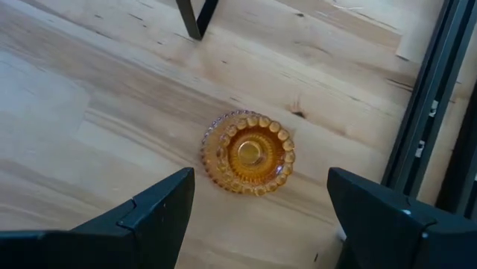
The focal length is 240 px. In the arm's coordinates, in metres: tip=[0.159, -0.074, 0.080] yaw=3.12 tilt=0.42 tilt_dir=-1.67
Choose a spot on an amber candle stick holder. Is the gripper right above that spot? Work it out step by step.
Amber candle stick holder: pixel (247, 150)
Going straight down, the gripper lands at: (252, 164)
Offset right in the image ≈ -0.003 m
Offset up in the image ≈ 0.012 m
Image right, in the arm's axes = (cos(yaw), sin(yaw)) = (cos(3.12), sin(3.12)) = (-1.000, 0.022)
Image up, in the arm's axes = (-sin(yaw), cos(yaw)) = (-0.022, -1.000)
Move = offset right · image right + offset up · image up = -0.003 · (-1.000, 0.022) + 0.012 · (-0.022, -1.000) = (0.003, -0.012) m
Target = tip + move = (0.159, -0.074) + (0.003, -0.012) = (0.162, -0.086) m
Length of the move = √(0.003² + (-0.012)²) = 0.012 m
Lined up (within 0.02 m)? 0.012 < 0.02, so yes
